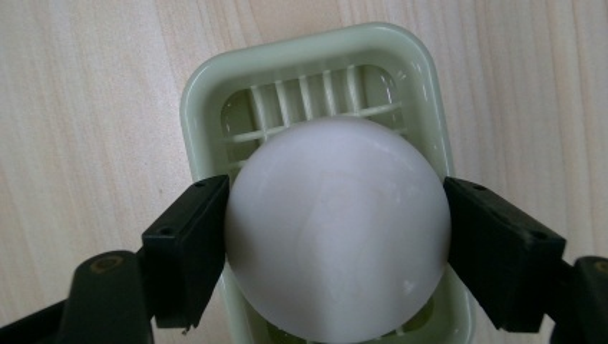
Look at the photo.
A string stretched from the point at [135, 221] to the point at [382, 254] would measure 111 millimeters.
Ranking the point at [103, 166] and the point at [400, 209] by depth, the farther comes out as the point at [103, 166].
The direct distance between the point at [400, 209] and the point at [276, 125] works out to 62 millimeters.
The distance from the point at [324, 208] to the point at [112, 224] is 110 millimeters.
The depth of the point at [324, 208] is 72 millimeters.
Along the camera's viewing axis, the point at [135, 221] is 136 millimeters out.
The distance between the lens and the point at [382, 254] is 73 millimeters.
